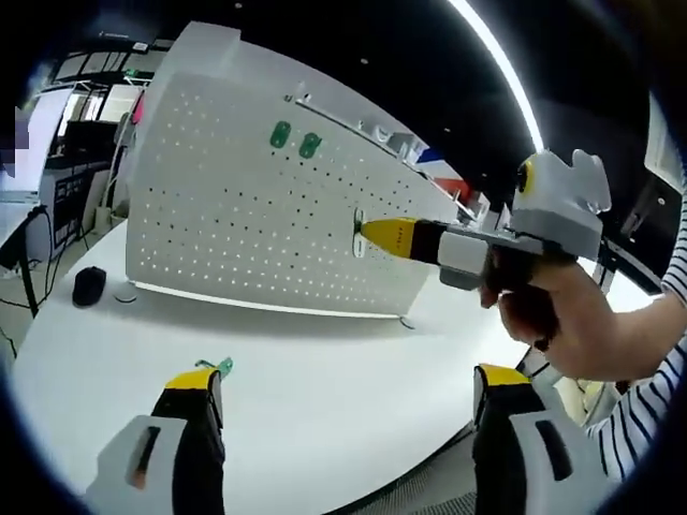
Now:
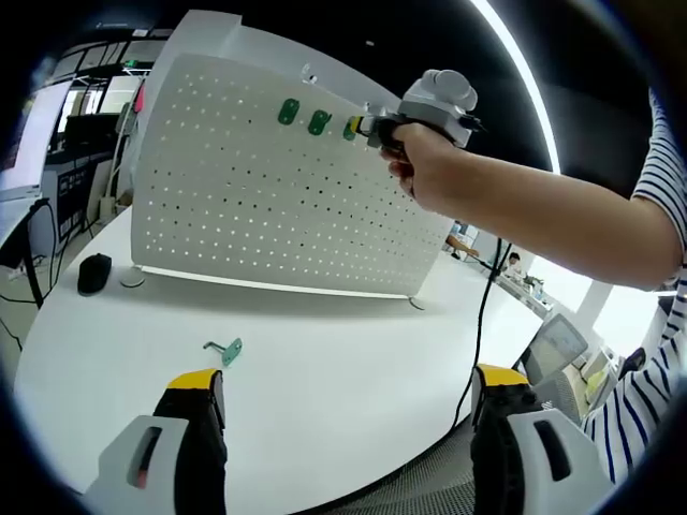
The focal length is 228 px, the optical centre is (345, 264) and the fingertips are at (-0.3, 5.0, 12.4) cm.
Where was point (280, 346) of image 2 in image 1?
[271, 365]
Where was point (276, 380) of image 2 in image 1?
[267, 398]
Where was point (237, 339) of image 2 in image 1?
[228, 358]
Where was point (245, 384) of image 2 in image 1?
[236, 401]
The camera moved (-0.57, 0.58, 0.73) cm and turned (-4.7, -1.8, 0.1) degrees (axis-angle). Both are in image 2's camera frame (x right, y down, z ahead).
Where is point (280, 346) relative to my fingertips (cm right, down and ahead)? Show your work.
Match in image 1: (271, 365)
Lens distortion: too large to triangulate
Depth ≈ 30.7 cm
Right of the camera ≈ -9.4 cm
Down from the camera ≈ 11.8 cm
Offset = (right, down, depth) - fingertips = (-9.4, 11.8, 30.7) - (-0.3, 5.0, 12.4) = (-9.1, 6.8, 18.3) cm
Between the fingers? no
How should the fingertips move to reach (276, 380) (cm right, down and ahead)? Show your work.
Match in image 1: (267, 398)
Lens distortion: too large to triangulate
Depth ≈ 24.9 cm
Right of the camera ≈ -8.6 cm
Down from the camera ≈ 14.5 cm
Offset = (right, down, depth) - fingertips = (-8.6, 14.5, 24.9) - (-0.3, 5.0, 12.4) = (-8.3, 9.5, 12.5) cm
Between the fingers? no
